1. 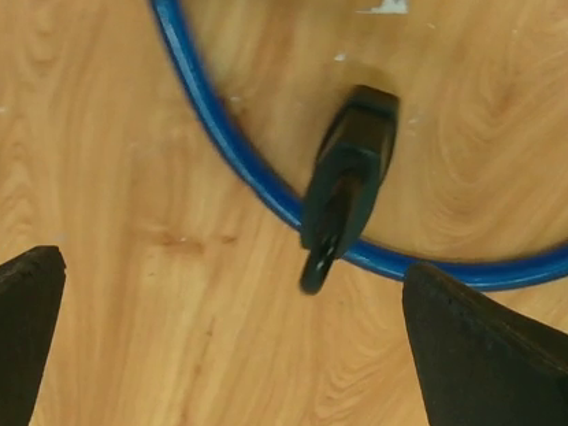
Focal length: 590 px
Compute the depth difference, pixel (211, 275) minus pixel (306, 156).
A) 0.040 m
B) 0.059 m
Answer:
B
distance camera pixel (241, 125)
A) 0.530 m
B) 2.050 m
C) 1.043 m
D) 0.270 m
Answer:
D
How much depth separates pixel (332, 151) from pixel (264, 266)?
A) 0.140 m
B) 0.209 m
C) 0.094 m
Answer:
C
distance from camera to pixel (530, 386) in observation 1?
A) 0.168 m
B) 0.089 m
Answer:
B
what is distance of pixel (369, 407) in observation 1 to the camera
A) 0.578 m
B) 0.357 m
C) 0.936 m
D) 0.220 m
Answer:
B
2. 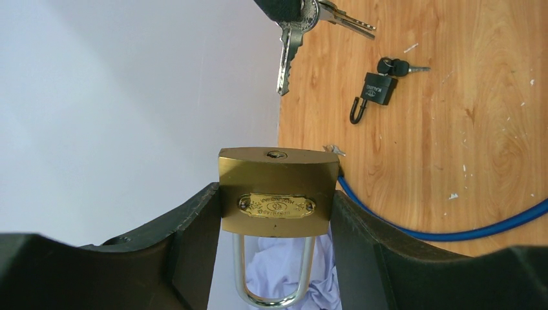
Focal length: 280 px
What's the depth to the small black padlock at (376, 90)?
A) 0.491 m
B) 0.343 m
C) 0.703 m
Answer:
A
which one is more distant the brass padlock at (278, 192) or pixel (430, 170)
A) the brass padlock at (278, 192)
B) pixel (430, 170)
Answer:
B
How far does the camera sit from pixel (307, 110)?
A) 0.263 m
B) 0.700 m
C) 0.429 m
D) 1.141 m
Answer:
B
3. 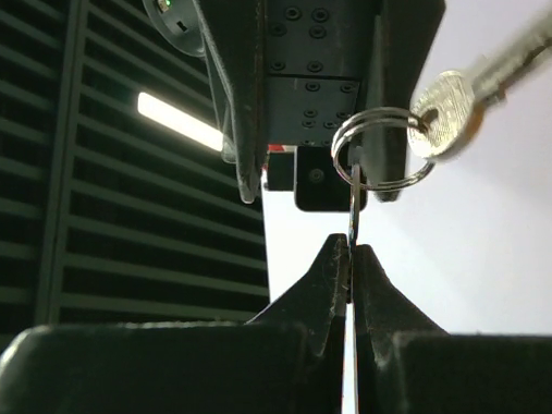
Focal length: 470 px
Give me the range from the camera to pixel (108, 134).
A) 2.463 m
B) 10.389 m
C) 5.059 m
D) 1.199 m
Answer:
A
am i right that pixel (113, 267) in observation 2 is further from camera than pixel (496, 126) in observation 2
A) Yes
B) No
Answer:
B
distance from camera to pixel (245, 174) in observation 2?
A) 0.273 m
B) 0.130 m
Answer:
B
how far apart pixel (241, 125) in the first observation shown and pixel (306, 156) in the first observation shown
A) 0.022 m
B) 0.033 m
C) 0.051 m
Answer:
B
